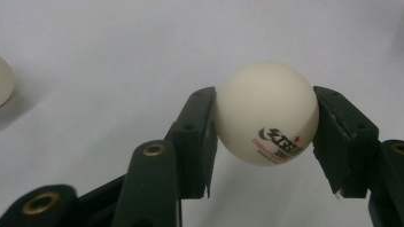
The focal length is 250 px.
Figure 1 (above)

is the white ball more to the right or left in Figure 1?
right

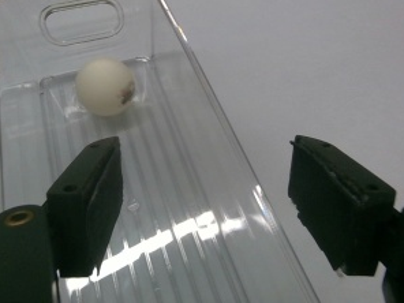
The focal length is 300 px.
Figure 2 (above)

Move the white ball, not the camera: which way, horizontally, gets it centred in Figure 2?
right

